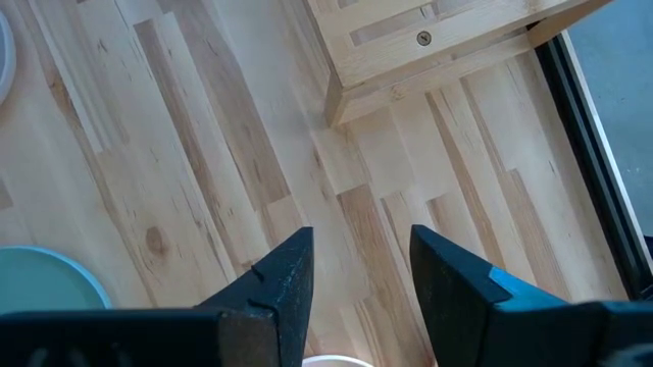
(1) Depth to the teal plate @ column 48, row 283, please. A rough figure will do.
Solution: Roughly 0.34 meters from the viewpoint.
(2) How far to the left or right of where the gripper is pointing is the teal plate? A rough figure will do.
Solution: Roughly 0.31 meters left for the teal plate.
